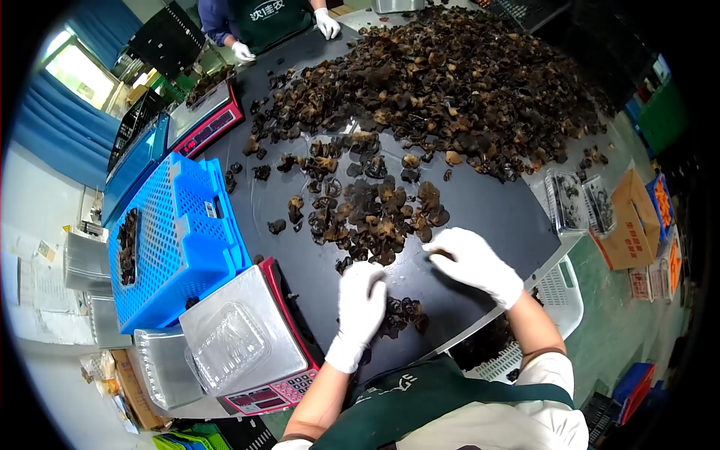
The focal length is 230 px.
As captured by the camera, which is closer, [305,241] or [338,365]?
[338,365]

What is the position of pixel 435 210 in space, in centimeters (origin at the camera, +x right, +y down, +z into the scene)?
(17.6, -3.8, 46.1)

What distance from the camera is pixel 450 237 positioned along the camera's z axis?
13.24 inches

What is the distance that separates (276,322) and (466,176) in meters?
0.503

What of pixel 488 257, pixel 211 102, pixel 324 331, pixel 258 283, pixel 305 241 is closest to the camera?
pixel 488 257

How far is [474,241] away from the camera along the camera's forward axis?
32.1 cm

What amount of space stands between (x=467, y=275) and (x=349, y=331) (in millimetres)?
198

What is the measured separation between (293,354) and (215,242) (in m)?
0.309

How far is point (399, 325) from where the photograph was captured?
0.419 meters

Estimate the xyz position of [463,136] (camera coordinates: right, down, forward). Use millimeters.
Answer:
(257, -210, 452)

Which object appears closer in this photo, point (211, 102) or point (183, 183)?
point (183, 183)

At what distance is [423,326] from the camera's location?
0.421 metres

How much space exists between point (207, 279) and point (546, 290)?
1240mm

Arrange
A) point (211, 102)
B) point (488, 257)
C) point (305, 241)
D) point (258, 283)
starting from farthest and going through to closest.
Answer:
point (211, 102)
point (305, 241)
point (258, 283)
point (488, 257)

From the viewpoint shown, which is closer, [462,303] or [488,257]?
[488,257]

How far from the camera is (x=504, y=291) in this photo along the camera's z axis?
0.264 m

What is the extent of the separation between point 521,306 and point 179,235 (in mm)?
634

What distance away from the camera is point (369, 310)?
34.0 centimetres

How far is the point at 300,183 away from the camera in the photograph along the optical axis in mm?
548

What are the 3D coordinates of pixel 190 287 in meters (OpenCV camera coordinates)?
(-0.385, 0.141, 0.440)

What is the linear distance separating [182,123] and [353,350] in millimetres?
865

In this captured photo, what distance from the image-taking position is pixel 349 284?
366mm

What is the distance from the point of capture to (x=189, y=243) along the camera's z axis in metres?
0.394
